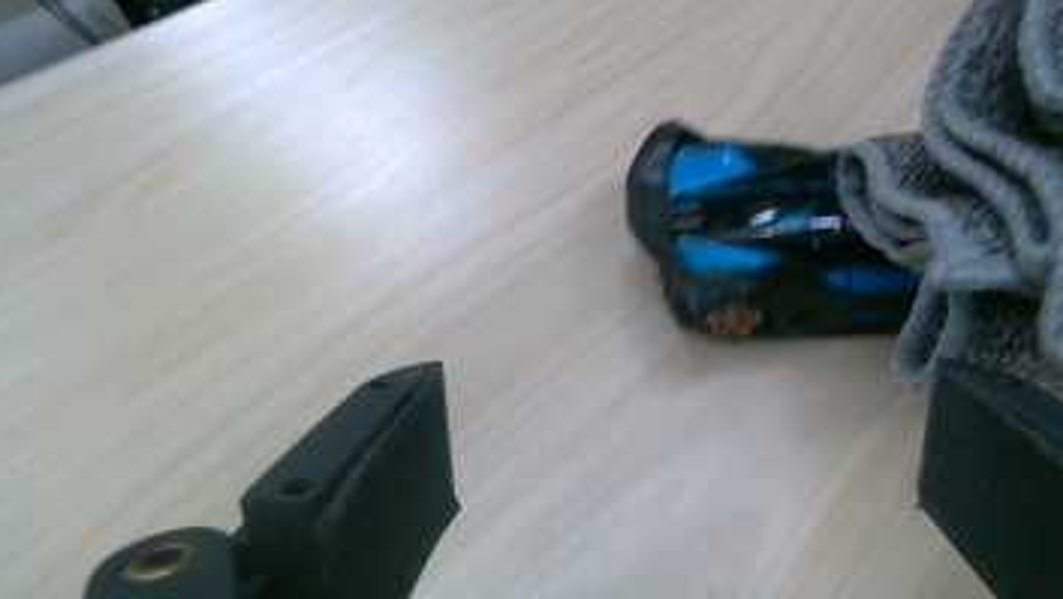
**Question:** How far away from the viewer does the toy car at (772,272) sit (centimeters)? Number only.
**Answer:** 18.8

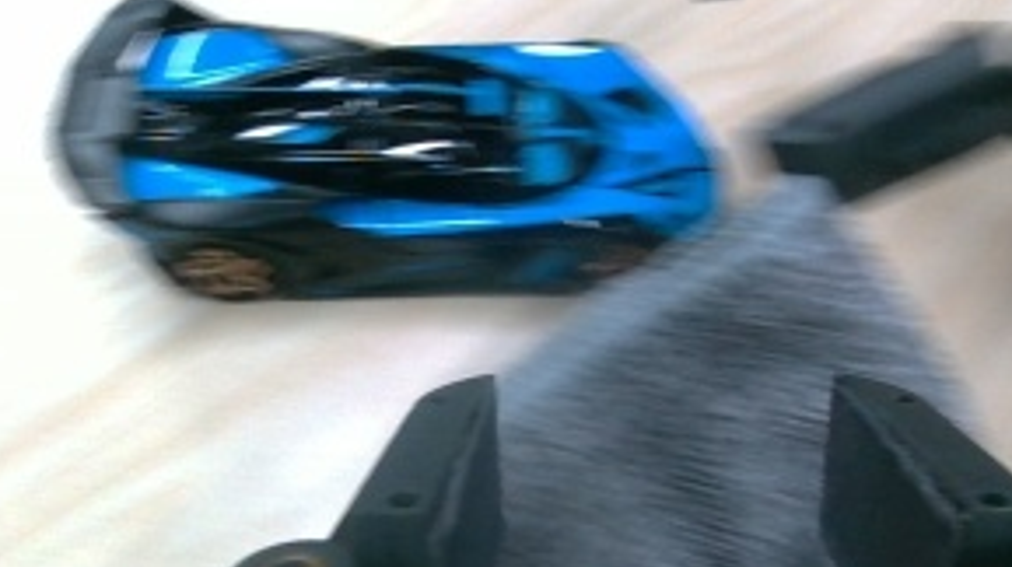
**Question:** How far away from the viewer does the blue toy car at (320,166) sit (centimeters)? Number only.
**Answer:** 16.3

